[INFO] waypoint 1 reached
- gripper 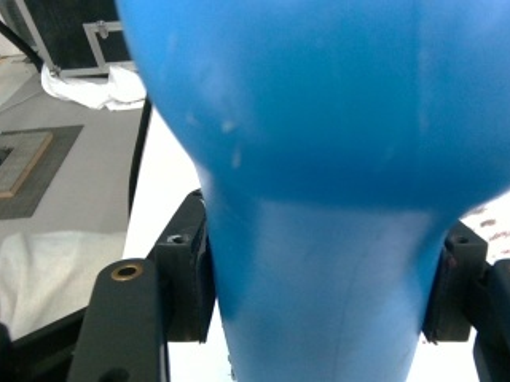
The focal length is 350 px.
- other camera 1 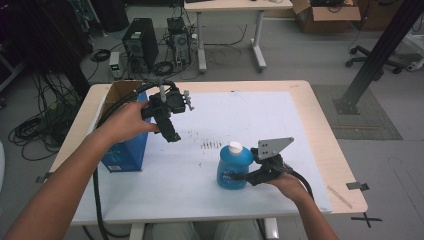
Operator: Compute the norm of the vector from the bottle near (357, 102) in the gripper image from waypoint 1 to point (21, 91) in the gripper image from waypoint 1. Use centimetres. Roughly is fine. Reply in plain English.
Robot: Between the bottle near (357, 102) in the gripper image from waypoint 1 and point (21, 91) in the gripper image from waypoint 1, the distance is 244 cm.
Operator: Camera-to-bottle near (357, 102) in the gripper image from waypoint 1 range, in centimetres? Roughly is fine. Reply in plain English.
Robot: The bottle near (357, 102) in the gripper image from waypoint 1 appears at a camera distance of 4 cm.
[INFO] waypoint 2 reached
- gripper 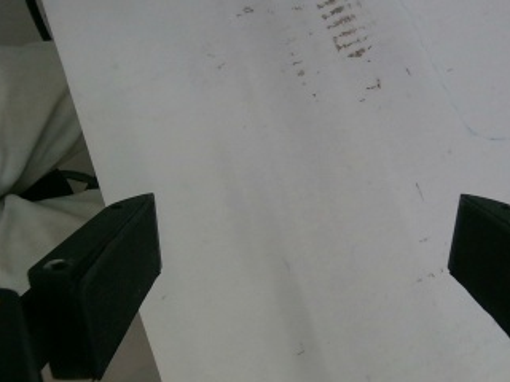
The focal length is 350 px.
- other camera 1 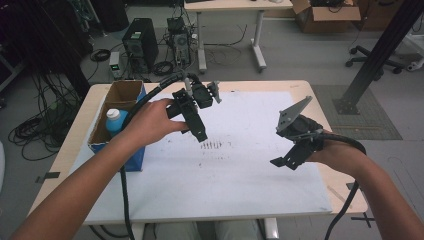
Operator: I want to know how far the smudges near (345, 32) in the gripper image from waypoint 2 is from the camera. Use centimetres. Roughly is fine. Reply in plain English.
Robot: From the lens, the smudges near (345, 32) in the gripper image from waypoint 2 is about 30 cm away.
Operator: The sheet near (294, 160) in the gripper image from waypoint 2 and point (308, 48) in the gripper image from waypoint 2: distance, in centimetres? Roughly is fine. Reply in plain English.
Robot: The segment joining the sheet near (294, 160) in the gripper image from waypoint 2 and point (308, 48) in the gripper image from waypoint 2 has a length of 10 cm.
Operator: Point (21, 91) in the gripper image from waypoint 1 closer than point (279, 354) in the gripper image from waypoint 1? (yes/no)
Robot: No
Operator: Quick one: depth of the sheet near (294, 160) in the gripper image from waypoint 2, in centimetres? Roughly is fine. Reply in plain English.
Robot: Seen from the camera, the sheet near (294, 160) in the gripper image from waypoint 2 lies at a depth of 28 cm.
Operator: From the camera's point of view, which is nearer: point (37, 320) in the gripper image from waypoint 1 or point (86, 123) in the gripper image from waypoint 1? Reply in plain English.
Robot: Of point (37, 320) in the gripper image from waypoint 1 and point (86, 123) in the gripper image from waypoint 1, the one in front from the camera's view is point (37, 320) in the gripper image from waypoint 1.
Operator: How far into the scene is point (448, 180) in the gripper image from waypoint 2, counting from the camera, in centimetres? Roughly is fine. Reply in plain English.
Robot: The range from the camera to point (448, 180) in the gripper image from waypoint 2 is 28 cm.
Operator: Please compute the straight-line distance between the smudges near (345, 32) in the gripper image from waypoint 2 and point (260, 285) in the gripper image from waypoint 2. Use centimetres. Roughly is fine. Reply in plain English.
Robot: A string stretched from the smudges near (345, 32) in the gripper image from waypoint 2 to point (260, 285) in the gripper image from waypoint 2 would measure 23 cm.
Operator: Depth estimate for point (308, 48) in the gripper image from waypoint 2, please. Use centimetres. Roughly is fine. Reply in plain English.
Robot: The distance between the lens and point (308, 48) in the gripper image from waypoint 2 is 30 cm.
